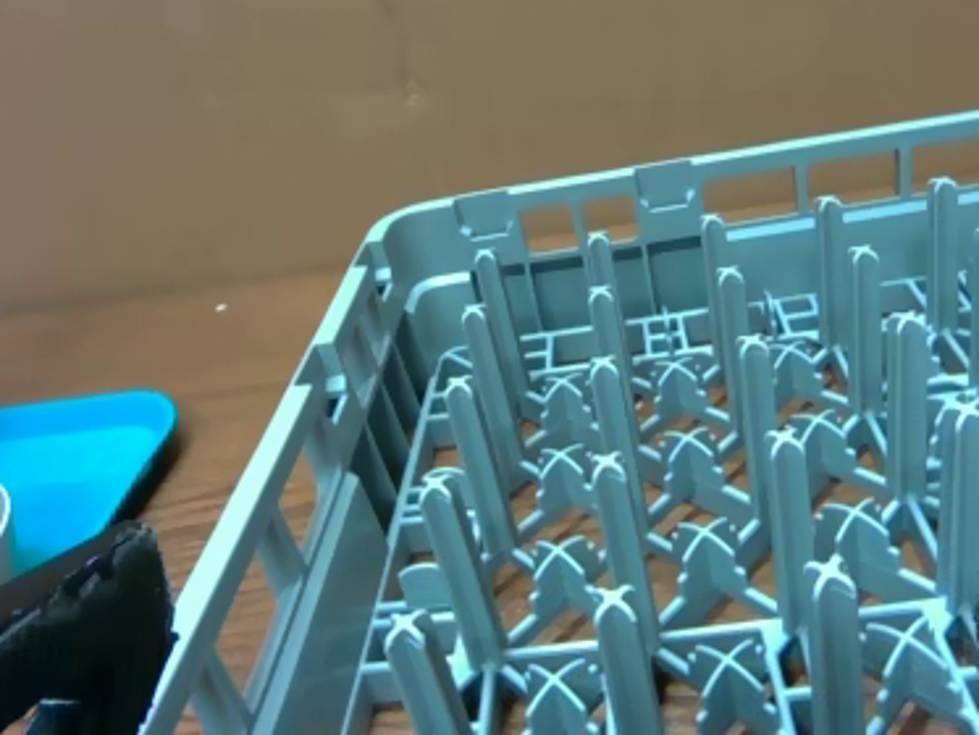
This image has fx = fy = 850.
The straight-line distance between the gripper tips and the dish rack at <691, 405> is 33cm.
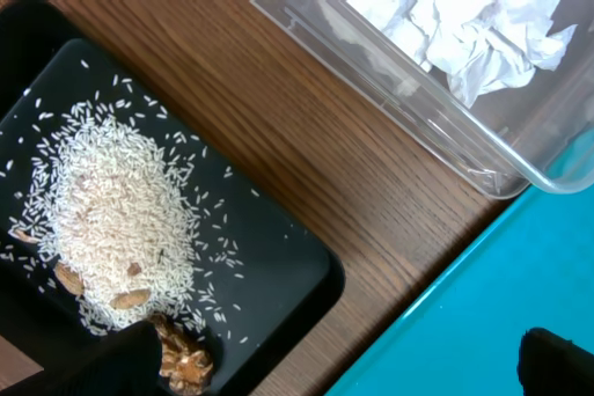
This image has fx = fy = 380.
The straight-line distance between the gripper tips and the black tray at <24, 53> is 30cm.
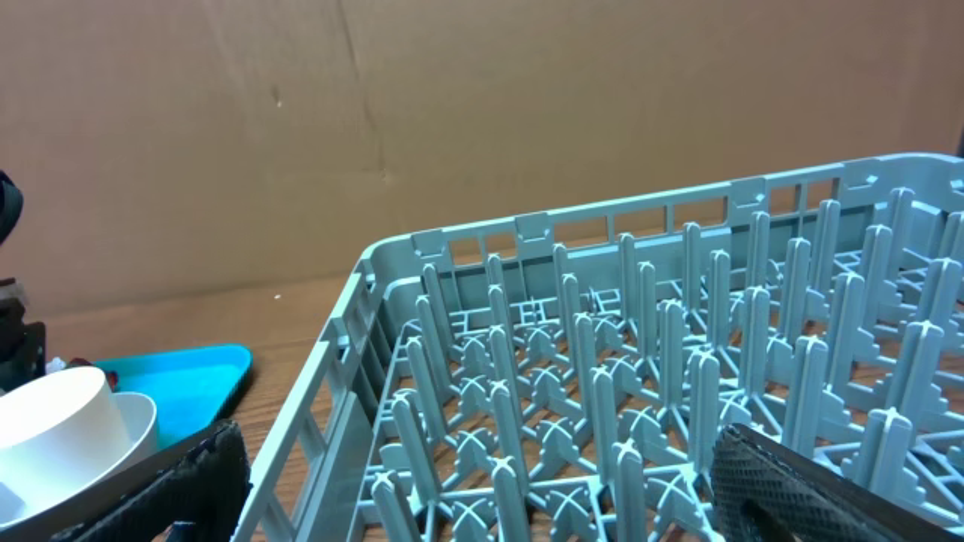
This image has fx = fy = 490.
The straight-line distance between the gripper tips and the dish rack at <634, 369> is 30cm.
